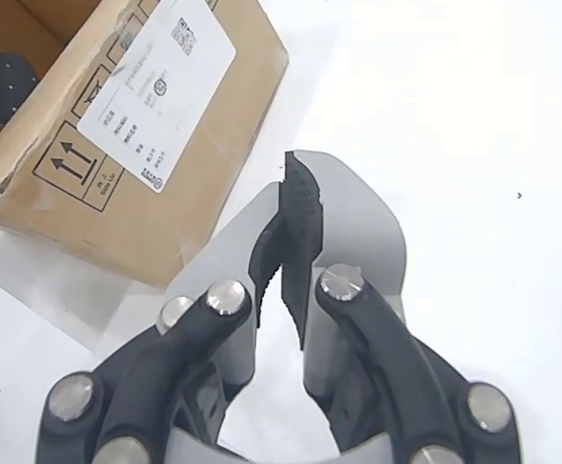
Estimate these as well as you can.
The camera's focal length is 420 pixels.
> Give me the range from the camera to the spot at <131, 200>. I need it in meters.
0.267
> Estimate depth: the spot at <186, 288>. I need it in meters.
0.092
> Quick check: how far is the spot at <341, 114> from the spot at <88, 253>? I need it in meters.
0.209
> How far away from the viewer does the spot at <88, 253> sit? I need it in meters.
0.252
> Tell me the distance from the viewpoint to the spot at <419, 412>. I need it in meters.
0.067
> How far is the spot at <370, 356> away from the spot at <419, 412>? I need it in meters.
0.012
